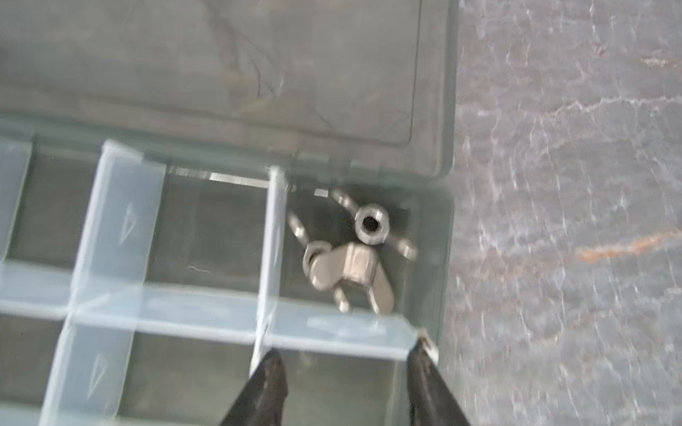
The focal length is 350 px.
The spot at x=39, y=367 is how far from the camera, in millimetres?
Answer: around 185 millimetres
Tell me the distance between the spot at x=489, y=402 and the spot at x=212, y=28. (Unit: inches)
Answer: around 10.1 inches
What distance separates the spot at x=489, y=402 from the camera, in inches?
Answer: around 8.1 inches
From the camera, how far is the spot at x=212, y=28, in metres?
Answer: around 0.198 metres
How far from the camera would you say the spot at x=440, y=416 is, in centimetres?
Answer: around 7.6 centimetres
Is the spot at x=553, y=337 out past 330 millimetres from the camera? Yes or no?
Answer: no
